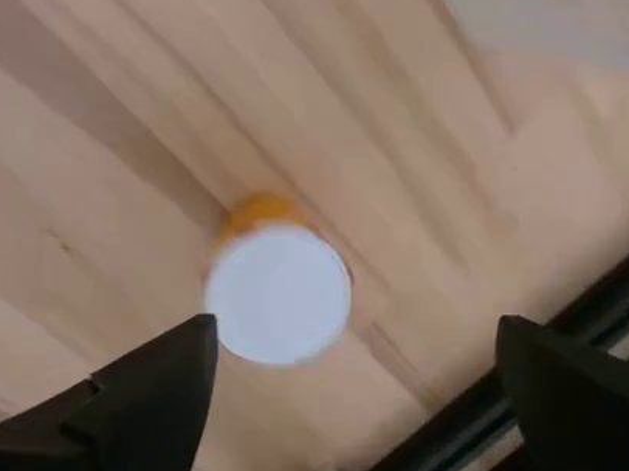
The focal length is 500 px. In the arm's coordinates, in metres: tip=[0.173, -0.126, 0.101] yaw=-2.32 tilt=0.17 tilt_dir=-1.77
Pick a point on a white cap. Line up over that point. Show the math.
White cap: at (279, 278)
Spot straight below the gripper: (326, 260)
Gap right in the picture ≈ -0.015 m
Gap up in the picture ≈ -0.004 m
Picture right, in the arm's axes = (cos(yaw), sin(yaw)) = (cos(-2.32), sin(-2.32)) = (-0.681, -0.732)
Picture up, in the arm's axes = (-sin(yaw), cos(yaw)) = (0.732, -0.681)
Move = gap right · picture right + gap up · picture up = -0.015 · (-0.681, -0.732) + (-0.004) · (0.732, -0.681) = (0.007, 0.014) m
New position = tip + move = (0.173, -0.126) + (0.007, 0.014) = (0.180, -0.112) m
Distance to move = √(0.007² + 0.014²) = 0.016 m
Lined up to begin with (within 0.02 m)? 0.016 < 0.02, so yes
